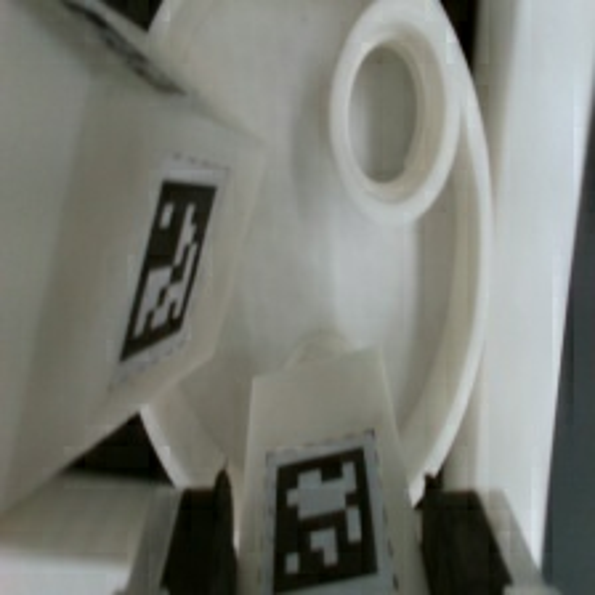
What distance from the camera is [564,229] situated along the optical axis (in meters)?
0.11

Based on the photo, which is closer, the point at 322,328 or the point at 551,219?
the point at 551,219

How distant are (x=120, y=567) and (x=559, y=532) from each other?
15.4cm

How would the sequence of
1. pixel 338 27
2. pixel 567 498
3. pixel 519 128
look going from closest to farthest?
pixel 519 128 → pixel 338 27 → pixel 567 498

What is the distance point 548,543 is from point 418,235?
0.08m

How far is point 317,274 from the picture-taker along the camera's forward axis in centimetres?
13.8

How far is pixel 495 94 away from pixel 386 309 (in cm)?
4.9

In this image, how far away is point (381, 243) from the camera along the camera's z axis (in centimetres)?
13.5

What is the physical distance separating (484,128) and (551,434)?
0.165 ft

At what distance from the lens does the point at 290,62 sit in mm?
131

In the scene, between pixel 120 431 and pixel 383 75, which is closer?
pixel 383 75

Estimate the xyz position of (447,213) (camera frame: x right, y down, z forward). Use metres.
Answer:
(0.044, -0.013, 0.127)

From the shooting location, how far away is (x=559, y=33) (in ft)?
0.33

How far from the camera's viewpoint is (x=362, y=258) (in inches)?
5.38

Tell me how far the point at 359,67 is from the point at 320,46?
0.01 m

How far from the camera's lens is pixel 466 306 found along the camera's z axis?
119 millimetres

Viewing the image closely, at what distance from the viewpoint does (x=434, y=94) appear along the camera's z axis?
0.388 ft

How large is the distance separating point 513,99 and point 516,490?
2.38 inches

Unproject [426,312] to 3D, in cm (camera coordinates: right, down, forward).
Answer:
(4.0, 0.3, 13.4)

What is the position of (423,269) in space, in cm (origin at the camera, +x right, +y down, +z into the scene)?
(3.9, -0.4, 13.4)

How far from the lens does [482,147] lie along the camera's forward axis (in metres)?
0.11

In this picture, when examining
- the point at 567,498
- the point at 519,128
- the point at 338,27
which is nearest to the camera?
the point at 519,128
